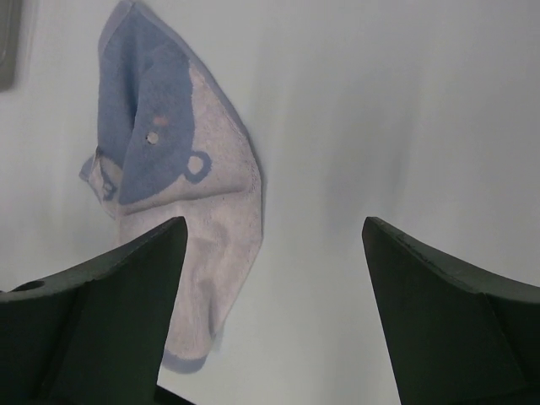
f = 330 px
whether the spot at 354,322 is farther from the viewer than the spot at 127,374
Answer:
Yes.
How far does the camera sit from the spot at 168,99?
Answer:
37.0 cm.
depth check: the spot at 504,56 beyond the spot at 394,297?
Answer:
Yes.
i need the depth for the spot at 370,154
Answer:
30.8 cm.
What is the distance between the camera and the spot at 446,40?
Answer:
28.6 cm.
